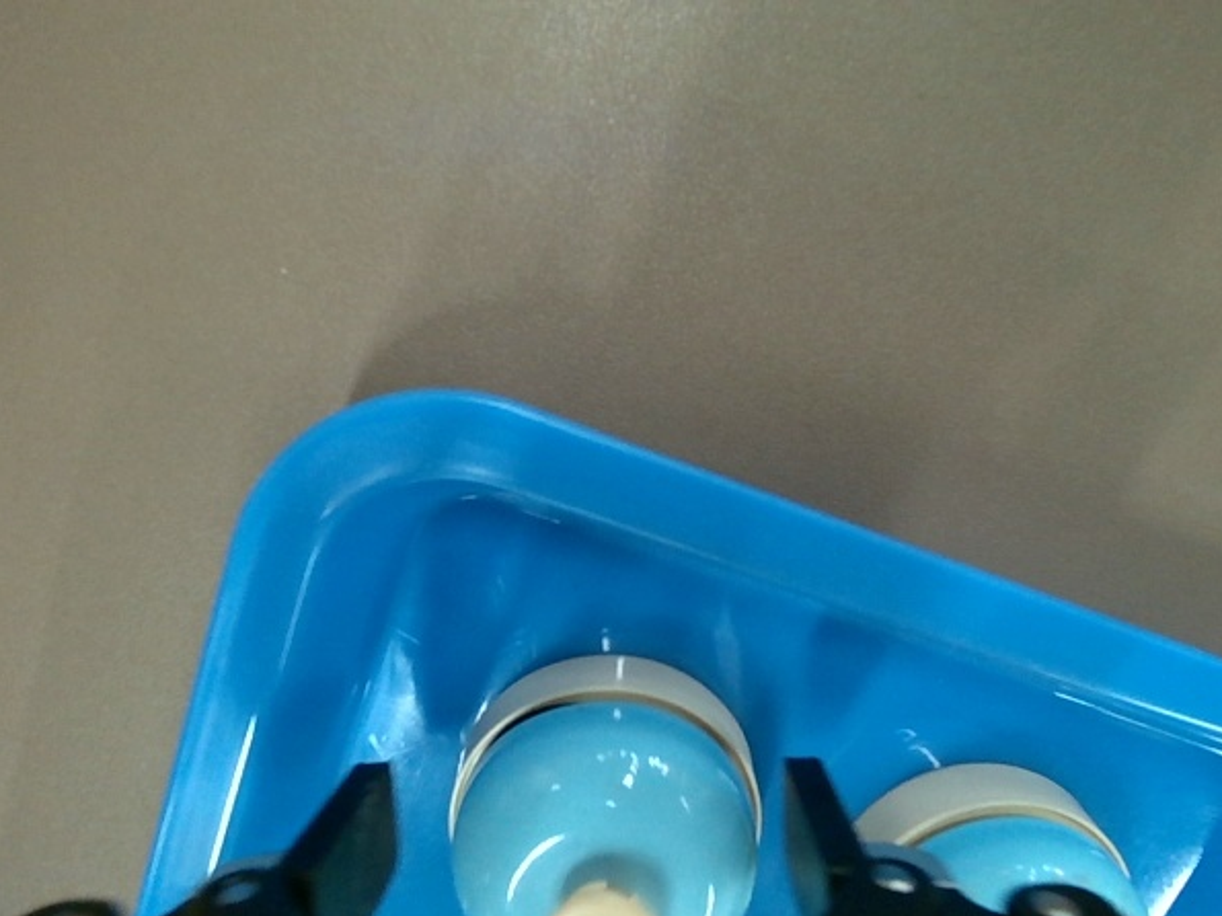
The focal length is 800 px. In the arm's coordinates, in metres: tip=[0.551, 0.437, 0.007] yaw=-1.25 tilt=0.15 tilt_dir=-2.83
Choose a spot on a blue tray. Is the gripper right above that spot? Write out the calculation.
Blue tray: pixel (438, 545)
Spot straight below the gripper: (588, 785)
Error right in the picture: about -0.029 m
Error up in the picture: about 0.051 m
Picture right, in the arm's axes = (cos(yaw), sin(yaw)) = (cos(-1.25), sin(-1.25)) = (0.315, -0.949)
Picture up, in the arm's axes = (-sin(yaw), cos(yaw)) = (0.949, 0.315)
Move = error right * picture right + error up * picture up = -0.029 * (0.315, -0.949) + 0.051 * (0.949, 0.315) = (0.039, 0.044) m
New position = tip + move = (0.551, 0.437) + (0.039, 0.044) = (0.590, 0.481) m
Distance to move = sqrt(0.039^2 + 0.044^2) = 0.059 m
Lined up (within 0.02 m)? 0.059 >= 0.02, so no
